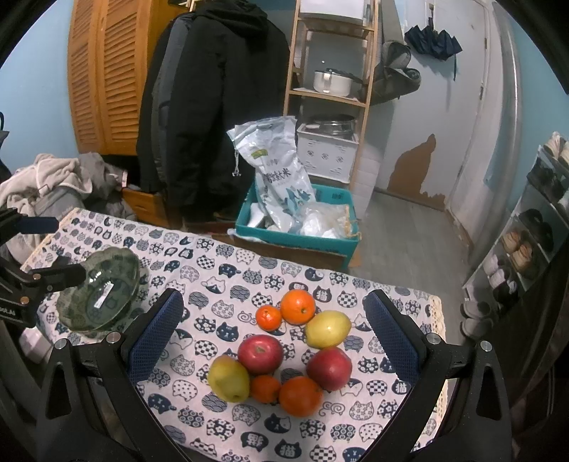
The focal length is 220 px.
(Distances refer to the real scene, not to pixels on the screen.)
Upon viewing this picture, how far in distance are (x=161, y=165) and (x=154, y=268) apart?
16.48 inches

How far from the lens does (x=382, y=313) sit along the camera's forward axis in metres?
0.087

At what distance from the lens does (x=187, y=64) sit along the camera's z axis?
1.590ft

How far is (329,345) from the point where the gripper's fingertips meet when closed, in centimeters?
25.5

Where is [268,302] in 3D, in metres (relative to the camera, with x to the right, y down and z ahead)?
(-0.012, 0.142, 0.413)

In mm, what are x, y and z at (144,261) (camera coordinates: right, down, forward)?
(-316, 77, 461)

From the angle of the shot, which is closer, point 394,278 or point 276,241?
point 276,241

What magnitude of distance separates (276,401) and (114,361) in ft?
1.027

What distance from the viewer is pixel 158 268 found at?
0.436 meters

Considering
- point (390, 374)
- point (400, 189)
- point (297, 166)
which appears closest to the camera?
point (390, 374)

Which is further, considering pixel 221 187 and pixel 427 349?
pixel 221 187

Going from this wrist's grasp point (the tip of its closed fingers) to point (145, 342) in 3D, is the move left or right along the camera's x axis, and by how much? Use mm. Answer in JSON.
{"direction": "left", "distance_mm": 53}

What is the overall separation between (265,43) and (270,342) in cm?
95.6

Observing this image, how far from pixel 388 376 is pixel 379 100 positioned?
0.881 meters

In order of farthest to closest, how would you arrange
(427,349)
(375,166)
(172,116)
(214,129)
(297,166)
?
1. (375,166)
2. (297,166)
3. (214,129)
4. (172,116)
5. (427,349)

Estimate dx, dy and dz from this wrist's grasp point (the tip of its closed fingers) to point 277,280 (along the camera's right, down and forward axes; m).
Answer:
(0.005, 0.068, 0.316)

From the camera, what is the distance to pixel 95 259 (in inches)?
17.09

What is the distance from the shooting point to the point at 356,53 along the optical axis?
2.298 feet

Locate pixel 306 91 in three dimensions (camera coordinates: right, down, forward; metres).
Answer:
(0.111, -0.494, 0.664)

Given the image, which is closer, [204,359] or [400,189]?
[204,359]

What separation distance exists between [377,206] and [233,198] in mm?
1079

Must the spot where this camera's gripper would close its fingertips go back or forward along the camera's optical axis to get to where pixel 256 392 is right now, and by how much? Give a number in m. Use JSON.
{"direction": "forward", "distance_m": 0.123}

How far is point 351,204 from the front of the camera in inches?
27.51

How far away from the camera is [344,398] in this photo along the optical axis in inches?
10.59

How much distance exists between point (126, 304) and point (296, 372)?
0.332 metres

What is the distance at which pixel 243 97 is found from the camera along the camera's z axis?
1.921ft

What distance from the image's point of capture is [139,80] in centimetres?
57.1
